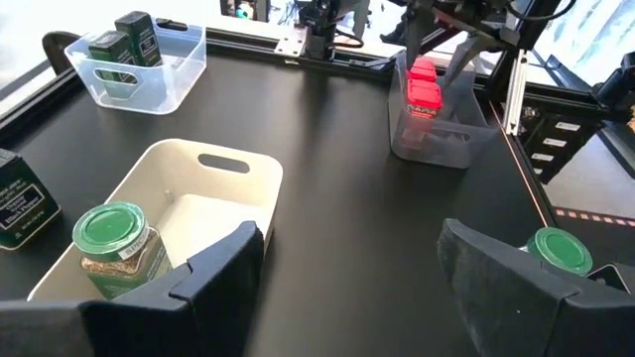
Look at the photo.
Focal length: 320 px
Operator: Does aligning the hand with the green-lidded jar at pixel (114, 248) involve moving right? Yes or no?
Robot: No
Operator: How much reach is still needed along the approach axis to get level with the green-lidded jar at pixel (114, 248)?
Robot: That'd be 3.5 in.
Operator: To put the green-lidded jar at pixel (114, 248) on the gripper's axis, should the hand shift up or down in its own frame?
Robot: You'd move down.
